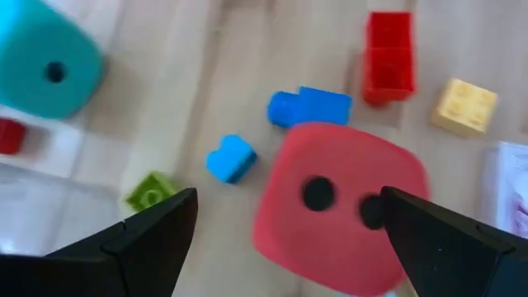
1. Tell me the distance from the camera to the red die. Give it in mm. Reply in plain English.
From where the picture was taken, the red die is about 130mm away.
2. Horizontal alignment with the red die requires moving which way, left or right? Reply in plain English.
Relative to the gripper, the red die is on the right.
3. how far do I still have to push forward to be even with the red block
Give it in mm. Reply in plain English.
Counting only the direction the gripper points, the red block is ahead of the jaw tips by 104mm.
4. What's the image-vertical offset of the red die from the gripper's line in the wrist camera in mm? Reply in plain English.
The gripper-frame vertical offset from the gripper line to the red die comes out to 14mm down.
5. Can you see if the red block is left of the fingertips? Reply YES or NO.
NO
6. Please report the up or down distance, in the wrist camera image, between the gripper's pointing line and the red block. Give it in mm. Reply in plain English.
In tool coordinates, the vertical delta from the gripper's pointing axis to the red block is 54mm up.
